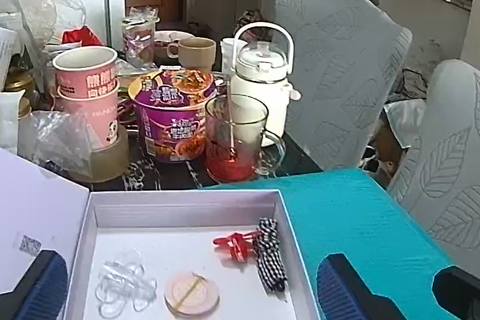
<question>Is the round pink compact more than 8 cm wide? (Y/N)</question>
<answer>N</answer>
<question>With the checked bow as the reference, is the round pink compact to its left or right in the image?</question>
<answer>Left</answer>
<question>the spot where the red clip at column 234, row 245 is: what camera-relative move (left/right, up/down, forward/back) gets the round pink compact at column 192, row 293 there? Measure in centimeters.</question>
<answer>Right 4.7 cm; up 4.1 cm; forward 4.0 cm</answer>
